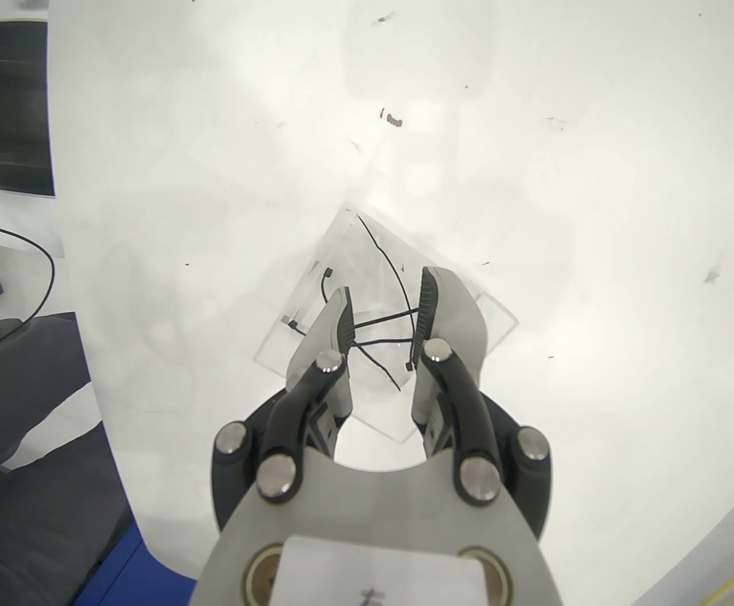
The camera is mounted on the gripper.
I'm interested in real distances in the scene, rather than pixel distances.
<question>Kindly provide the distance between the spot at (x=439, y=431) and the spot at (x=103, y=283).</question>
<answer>9.1 inches</answer>
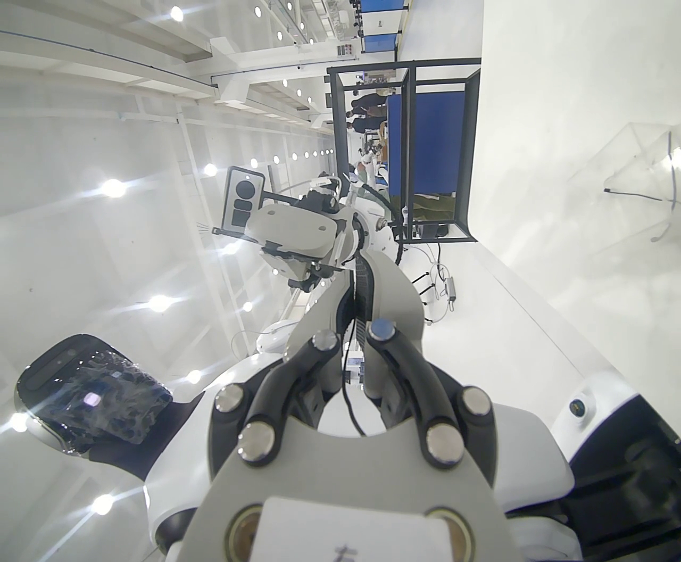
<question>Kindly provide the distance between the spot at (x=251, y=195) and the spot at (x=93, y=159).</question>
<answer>173.0 inches</answer>
